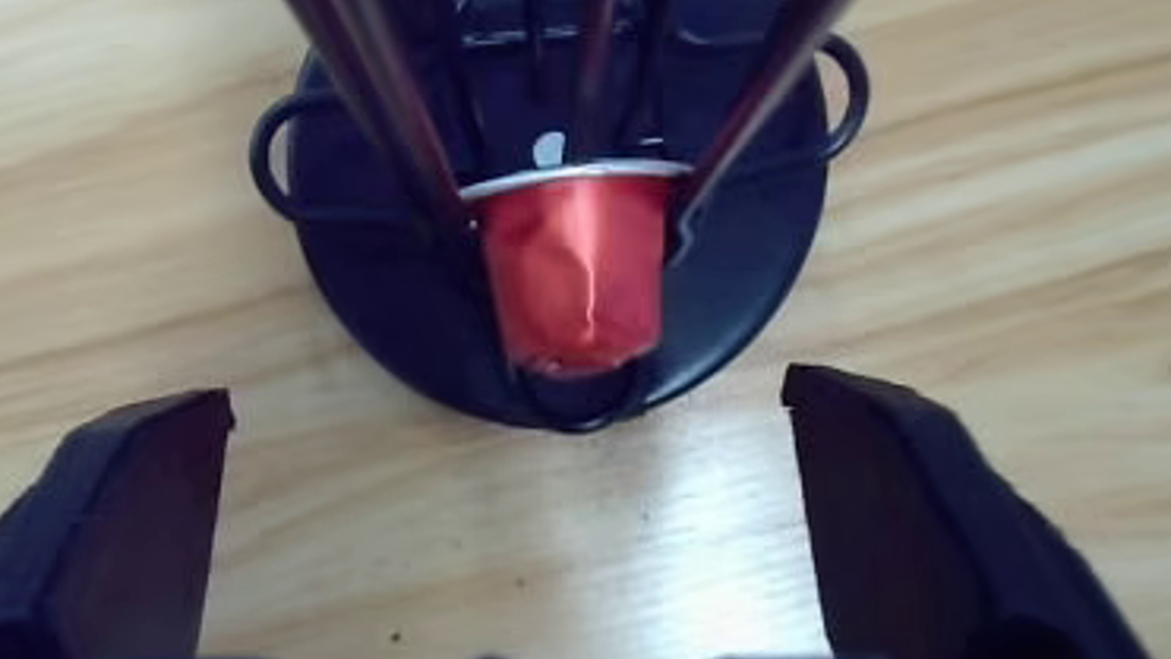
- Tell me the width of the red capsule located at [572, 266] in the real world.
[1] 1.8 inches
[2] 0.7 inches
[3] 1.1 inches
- 3
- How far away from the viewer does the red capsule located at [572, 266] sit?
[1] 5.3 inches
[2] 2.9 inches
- 1
